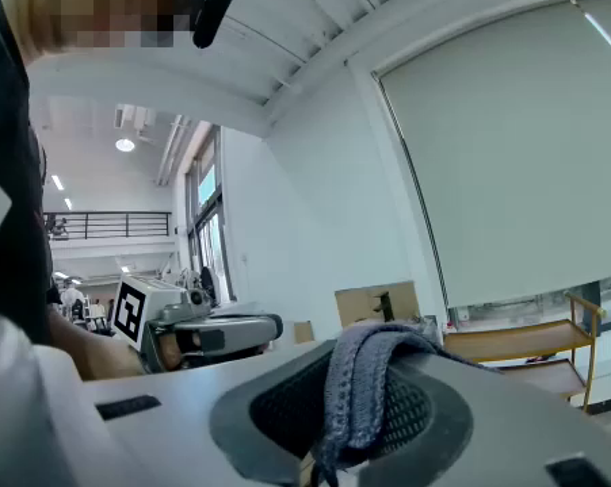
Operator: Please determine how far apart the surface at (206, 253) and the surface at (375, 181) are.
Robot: 416.5 cm
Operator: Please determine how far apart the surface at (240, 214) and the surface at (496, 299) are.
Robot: 275.8 cm
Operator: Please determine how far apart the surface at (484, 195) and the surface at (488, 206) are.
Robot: 7.1 cm
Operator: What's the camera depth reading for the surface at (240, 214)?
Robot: 267.5 cm
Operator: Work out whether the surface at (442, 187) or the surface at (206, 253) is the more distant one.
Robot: The surface at (206, 253)
